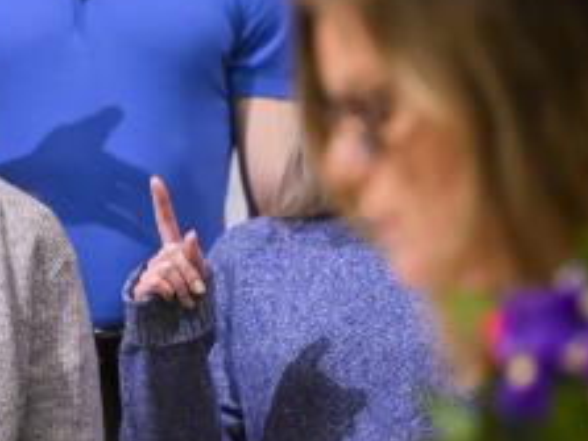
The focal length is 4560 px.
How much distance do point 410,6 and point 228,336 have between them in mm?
2640

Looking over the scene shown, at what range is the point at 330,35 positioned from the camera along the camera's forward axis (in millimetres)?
2827

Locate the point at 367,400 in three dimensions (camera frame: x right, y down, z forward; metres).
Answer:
(0.08, 0.20, 5.12)

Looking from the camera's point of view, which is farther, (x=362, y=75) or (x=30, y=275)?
(x=30, y=275)

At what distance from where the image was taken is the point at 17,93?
6.11 meters

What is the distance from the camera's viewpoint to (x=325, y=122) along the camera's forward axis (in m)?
2.93

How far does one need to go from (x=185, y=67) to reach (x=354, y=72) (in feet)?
11.0

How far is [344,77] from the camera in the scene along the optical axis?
2797mm

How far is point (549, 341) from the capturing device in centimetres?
236

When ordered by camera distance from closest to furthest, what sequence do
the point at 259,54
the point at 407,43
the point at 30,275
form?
the point at 407,43 → the point at 30,275 → the point at 259,54

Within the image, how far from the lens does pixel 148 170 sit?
6.05 metres

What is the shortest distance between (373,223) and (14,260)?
223 centimetres

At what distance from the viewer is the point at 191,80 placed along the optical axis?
613 centimetres

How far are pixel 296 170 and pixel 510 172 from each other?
2.84 m

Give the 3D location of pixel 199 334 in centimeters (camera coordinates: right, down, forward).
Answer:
(-11, 13, 508)

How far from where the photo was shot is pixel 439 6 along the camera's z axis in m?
2.69

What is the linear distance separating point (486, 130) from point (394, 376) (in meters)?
2.47

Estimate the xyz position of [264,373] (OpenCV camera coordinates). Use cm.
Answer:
(-3, 18, 523)

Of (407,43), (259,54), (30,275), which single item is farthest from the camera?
(259,54)

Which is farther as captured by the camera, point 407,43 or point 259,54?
point 259,54

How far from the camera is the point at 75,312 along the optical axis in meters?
5.11

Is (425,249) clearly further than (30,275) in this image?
No

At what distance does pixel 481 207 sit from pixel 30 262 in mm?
2415
